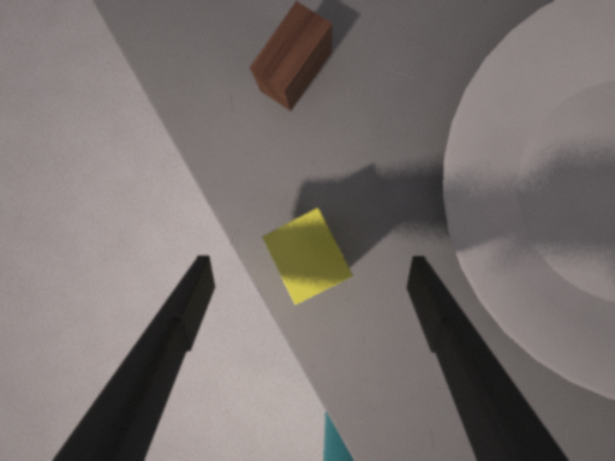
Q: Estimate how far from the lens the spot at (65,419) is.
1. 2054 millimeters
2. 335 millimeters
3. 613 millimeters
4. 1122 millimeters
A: 4
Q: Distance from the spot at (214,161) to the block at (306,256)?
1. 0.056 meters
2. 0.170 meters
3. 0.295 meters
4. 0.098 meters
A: 4
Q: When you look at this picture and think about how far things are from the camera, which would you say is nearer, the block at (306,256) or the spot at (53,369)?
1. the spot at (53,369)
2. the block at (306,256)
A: 2
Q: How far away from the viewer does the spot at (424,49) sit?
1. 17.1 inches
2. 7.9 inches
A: 2
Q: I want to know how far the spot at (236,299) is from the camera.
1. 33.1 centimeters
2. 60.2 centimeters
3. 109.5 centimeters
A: 3
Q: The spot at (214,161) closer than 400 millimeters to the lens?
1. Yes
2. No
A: 1
